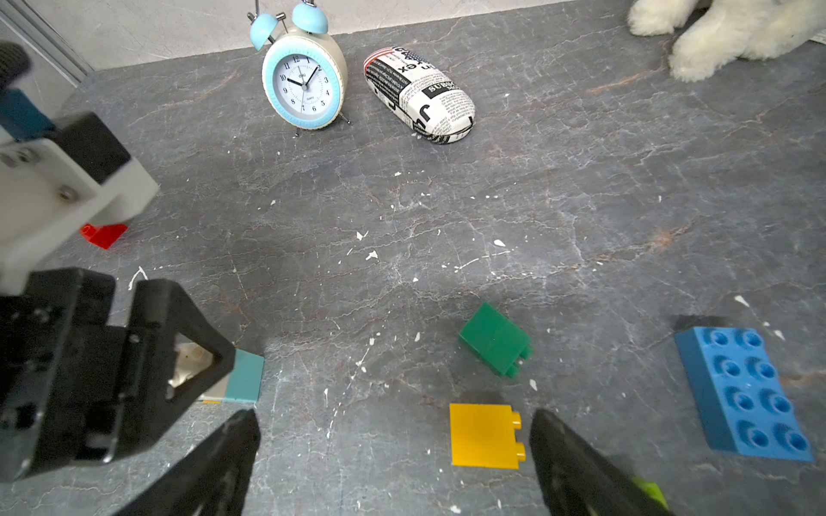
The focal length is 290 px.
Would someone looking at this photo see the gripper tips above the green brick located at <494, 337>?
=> no
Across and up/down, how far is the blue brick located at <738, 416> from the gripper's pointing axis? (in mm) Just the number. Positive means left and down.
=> -185, 54
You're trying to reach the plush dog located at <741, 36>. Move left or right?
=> right
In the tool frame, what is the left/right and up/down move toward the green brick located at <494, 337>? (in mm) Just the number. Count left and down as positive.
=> -66, 48
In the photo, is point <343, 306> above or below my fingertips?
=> above
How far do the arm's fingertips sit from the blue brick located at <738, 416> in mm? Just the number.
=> 198
